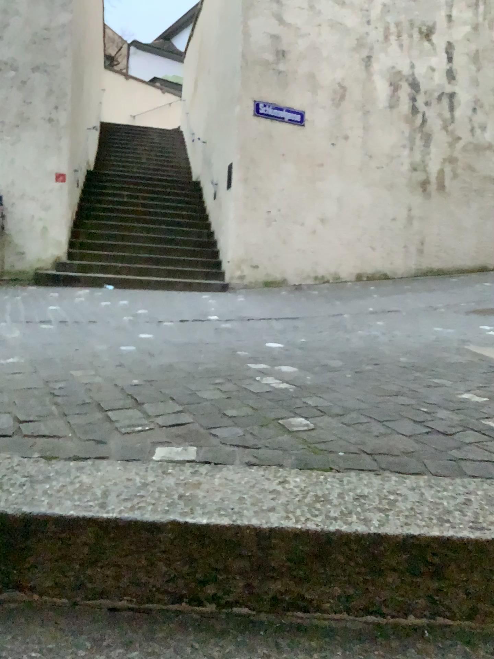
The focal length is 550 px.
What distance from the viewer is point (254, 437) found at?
1.45 metres

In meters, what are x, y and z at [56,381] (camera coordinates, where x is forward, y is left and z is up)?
(1.87, 0.64, -0.20)

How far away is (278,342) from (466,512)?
2030mm

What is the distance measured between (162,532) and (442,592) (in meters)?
0.53

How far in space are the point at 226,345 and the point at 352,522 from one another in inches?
74.9

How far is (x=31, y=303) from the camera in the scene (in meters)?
4.69

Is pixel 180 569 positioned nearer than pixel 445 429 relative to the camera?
Yes

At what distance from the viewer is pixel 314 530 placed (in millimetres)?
1012

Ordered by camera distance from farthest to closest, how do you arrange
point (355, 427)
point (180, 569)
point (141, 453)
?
point (355, 427), point (141, 453), point (180, 569)

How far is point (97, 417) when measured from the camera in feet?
5.01

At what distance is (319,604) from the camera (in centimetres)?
103

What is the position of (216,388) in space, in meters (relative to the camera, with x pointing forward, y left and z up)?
(1.90, 0.10, -0.23)

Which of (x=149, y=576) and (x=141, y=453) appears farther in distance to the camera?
(x=141, y=453)

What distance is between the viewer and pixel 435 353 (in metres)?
2.94

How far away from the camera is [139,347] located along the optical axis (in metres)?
2.65

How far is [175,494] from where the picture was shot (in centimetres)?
112

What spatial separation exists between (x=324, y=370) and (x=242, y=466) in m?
1.14

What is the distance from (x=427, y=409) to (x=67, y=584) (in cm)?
125

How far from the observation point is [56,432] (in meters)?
1.40

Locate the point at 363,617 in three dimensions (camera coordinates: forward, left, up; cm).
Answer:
(102, -22, -54)

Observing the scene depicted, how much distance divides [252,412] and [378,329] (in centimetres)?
233

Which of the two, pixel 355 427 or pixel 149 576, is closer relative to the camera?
pixel 149 576

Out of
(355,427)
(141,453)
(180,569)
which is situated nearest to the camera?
(180,569)
